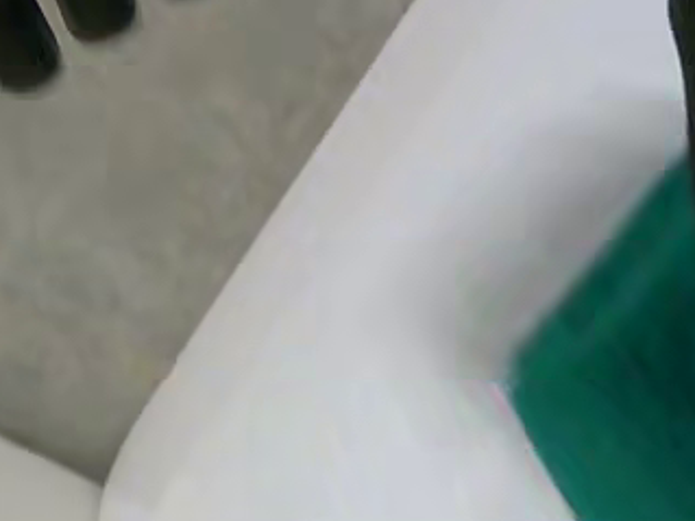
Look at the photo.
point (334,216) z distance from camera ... 45.9 cm
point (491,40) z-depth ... 40.9 cm
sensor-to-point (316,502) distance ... 29.8 cm
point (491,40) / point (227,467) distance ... 23.5 cm
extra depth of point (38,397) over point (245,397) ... 16.1 cm
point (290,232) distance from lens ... 50.9 cm
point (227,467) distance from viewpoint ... 39.0 cm
